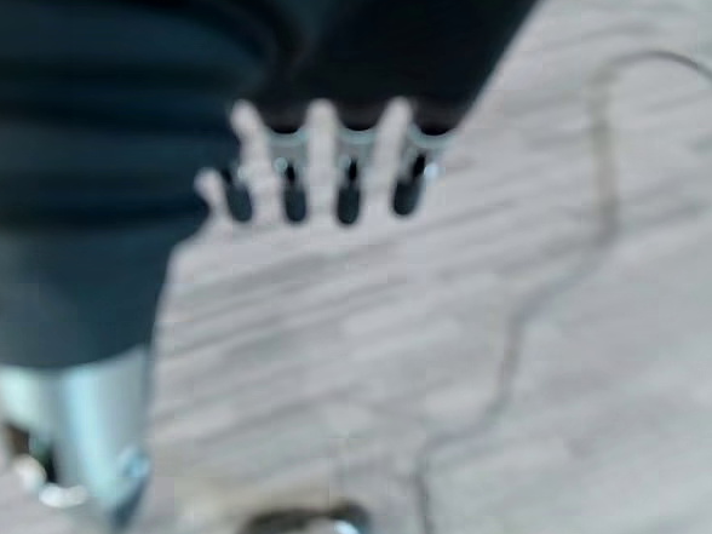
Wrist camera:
[request] how far is it the surface at [87, 269] to the surface at [476, 464]
[reply] 59.2 cm
[request] Ranking the surface at [87, 269] and the surface at [145, 118] by distance from the camera, which comes out farther?
[reply] the surface at [87, 269]
[request] Tell me the distance from the viewpoint to the surface at [476, 464].
[reply] 55.2 cm
[request] For this image, is the camera closer to the surface at [161, 497] or not, when compared with the surface at [32, 164]?
[reply] no
[request] Give me the depth of the surface at [655, 243].
[reply] 68.0 cm
[request] Compute the norm of the vector from the surface at [32, 164] to the surface at [590, 227].
[reply] 77.8 cm
[request] How far does the surface at [161, 497] sit from the surface at [655, 243]?
[reply] 88.8 cm
[request] How far away does the surface at [590, 227] sit from the point where this was shot?
[reply] 69.4 cm
